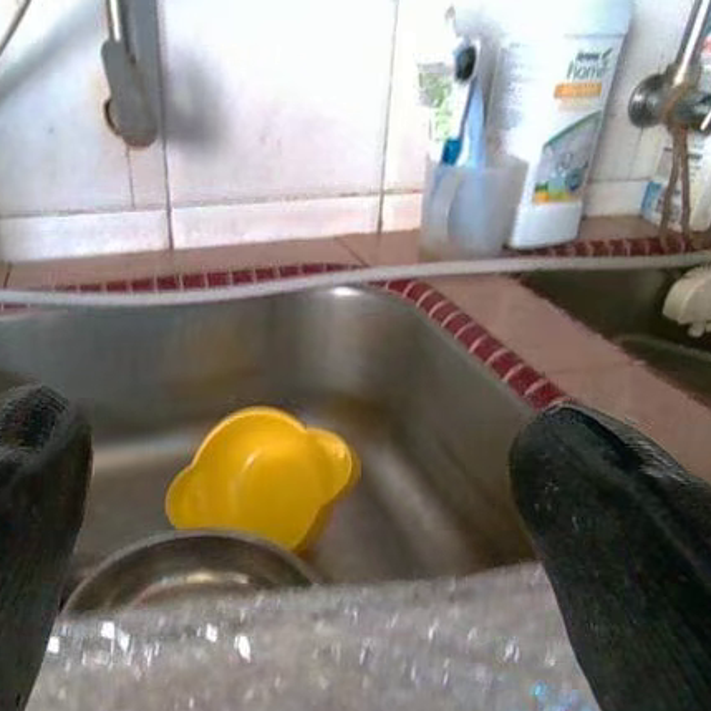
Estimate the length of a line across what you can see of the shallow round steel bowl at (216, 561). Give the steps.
Actual size ≈ 12.8 cm
Opposite edges: (84, 578), (288, 553)
Size in the image = √((288 - 84)² + (578 - 553)²) = 206 px
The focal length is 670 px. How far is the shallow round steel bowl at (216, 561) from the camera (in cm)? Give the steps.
Depth = focal length × actual size / size in the image = 670 × 12.8 / 206 = 41.6 cm
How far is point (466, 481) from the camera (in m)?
0.439
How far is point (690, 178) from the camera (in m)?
0.596
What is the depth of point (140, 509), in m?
0.510
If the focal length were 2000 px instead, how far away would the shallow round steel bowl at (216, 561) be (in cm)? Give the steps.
Depth = focal length × actual size / size in the image = 2000 × 12.8 / 206 = 124.3 cm
